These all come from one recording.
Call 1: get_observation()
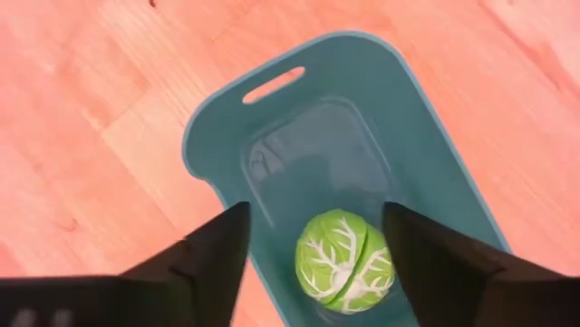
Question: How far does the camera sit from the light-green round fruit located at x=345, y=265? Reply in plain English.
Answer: The camera sees the light-green round fruit located at x=345, y=265 at a depth of 5.3 inches.

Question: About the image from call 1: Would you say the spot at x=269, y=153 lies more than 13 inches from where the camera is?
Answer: No.

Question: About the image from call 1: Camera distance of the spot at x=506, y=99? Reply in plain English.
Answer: The spot at x=506, y=99 lies at roughly 6.9 inches from the camera.

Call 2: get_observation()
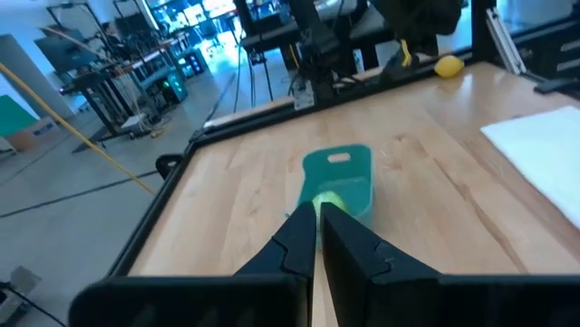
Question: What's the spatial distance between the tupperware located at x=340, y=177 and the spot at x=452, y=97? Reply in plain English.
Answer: Between the tupperware located at x=340, y=177 and the spot at x=452, y=97, the distance is 11.7 inches.

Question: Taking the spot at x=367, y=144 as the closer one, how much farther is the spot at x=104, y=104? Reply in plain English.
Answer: The spot at x=104, y=104 sits deeper in the scene than the spot at x=367, y=144, by 138.0 inches.

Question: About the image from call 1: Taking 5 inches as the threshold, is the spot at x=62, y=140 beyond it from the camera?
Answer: Yes.

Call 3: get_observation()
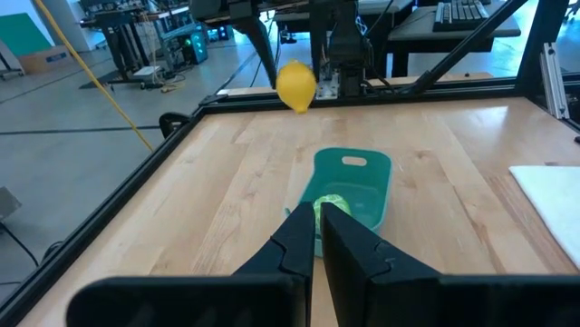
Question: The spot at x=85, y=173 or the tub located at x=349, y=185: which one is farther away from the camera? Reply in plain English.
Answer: Given the spot at x=85, y=173 and the tub located at x=349, y=185, the farther one from the lens is the spot at x=85, y=173.

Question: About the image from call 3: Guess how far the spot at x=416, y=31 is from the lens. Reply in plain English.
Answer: Relative to the camera, the spot at x=416, y=31 sits at a depth of 37.1 inches.

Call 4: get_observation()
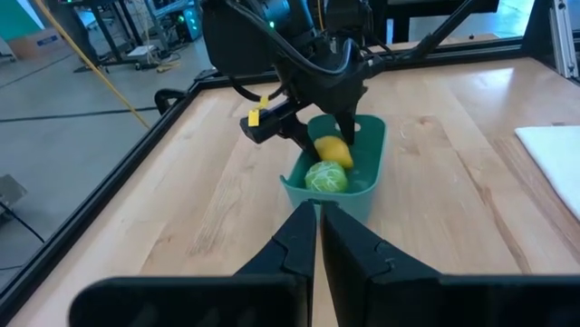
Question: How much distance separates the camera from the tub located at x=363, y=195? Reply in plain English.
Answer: Relative to the camera, the tub located at x=363, y=195 sits at a depth of 10.9 inches.

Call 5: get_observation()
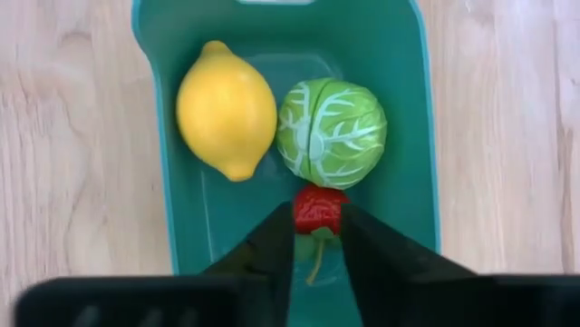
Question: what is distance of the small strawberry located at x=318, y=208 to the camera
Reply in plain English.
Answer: The distance from the camera to the small strawberry located at x=318, y=208 is 5.2 inches.

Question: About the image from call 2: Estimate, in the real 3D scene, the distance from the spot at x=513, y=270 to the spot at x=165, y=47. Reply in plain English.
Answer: As the crow flies, the spot at x=513, y=270 to the spot at x=165, y=47 is 207.0 inches.

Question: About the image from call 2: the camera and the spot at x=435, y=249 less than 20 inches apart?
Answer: Yes.

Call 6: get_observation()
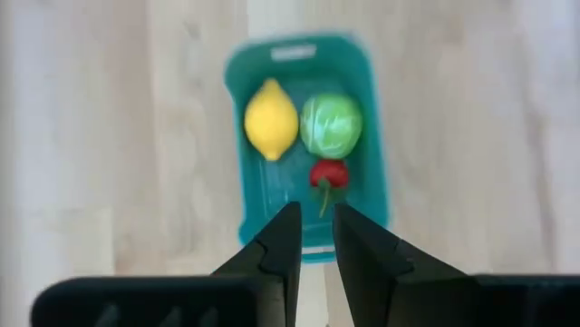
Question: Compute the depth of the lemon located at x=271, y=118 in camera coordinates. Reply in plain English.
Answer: The distance between the lens and the lemon located at x=271, y=118 is 7.8 inches.

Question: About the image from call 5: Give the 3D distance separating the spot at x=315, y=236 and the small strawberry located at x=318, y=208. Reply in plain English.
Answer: The straight-line distance between the spot at x=315, y=236 and the small strawberry located at x=318, y=208 is 0.6 inches.

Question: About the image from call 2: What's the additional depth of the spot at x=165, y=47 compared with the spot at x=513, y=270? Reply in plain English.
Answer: The difference in camera distance, the spot at x=165, y=47 minus the spot at x=513, y=270, is 170.9 inches.

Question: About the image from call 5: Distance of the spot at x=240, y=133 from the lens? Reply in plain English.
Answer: The estimated depth of the spot at x=240, y=133 from the camera is 4.3 inches.

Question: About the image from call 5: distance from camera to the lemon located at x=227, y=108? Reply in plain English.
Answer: The depth of the lemon located at x=227, y=108 is 4.2 inches.

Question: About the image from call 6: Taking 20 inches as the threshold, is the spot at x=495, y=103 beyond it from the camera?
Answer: No.

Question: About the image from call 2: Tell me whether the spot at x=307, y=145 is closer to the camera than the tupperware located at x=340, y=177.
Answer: No.

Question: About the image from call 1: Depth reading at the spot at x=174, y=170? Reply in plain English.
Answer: The spot at x=174, y=170 has a depth from the camera of 7.1 inches.

